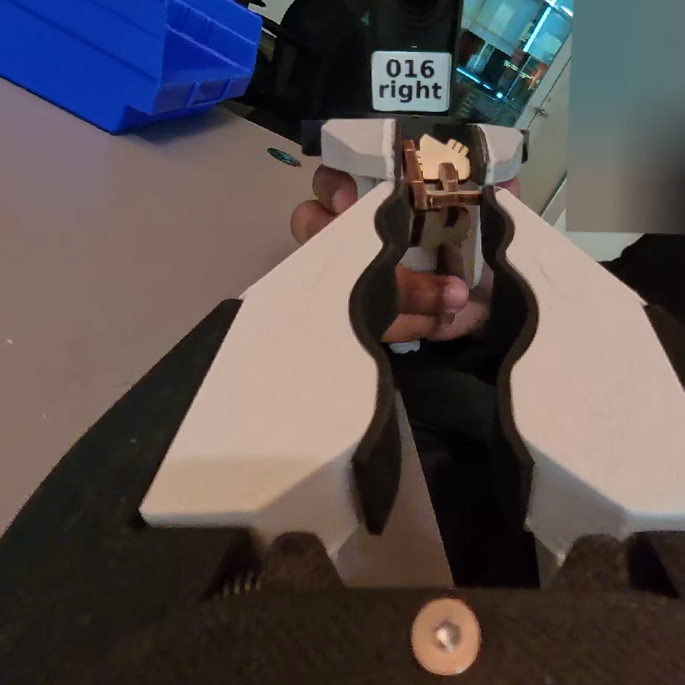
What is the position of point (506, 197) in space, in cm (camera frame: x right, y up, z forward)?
(3.5, 3.1, 11.6)

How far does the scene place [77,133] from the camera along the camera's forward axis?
0.398 metres

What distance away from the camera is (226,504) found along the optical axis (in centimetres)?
7.2

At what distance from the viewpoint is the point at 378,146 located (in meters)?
0.149

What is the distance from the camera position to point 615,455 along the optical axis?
0.068 meters

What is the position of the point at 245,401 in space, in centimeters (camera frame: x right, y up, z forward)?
(-1.1, -0.7, 8.3)

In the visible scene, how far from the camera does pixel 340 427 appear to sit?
0.254ft

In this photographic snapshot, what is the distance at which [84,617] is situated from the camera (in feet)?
0.217

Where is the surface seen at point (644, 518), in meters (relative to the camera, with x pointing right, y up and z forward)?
(0.033, -0.019, 0.063)

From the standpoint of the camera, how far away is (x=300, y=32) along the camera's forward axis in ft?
6.443

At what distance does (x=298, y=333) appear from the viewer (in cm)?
9.1

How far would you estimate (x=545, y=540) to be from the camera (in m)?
0.077

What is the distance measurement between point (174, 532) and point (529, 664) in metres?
0.039
